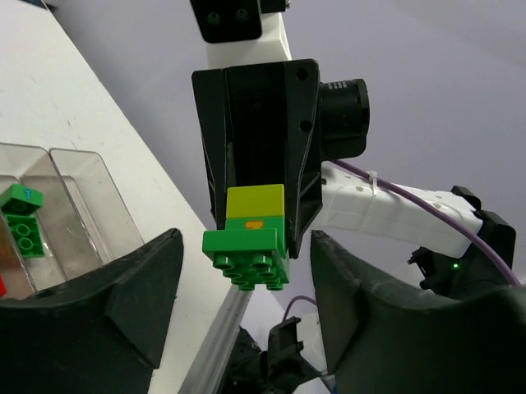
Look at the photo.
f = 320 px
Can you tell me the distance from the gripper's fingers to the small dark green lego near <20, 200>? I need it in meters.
The straight-line distance between the gripper tips and the small dark green lego near <20, 200> is 0.310 meters.
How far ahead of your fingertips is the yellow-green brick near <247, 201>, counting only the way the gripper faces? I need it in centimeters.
Depth-wise, along the approach, the yellow-green brick near <247, 201> lies in front of the fingers by 2.9 centimeters.
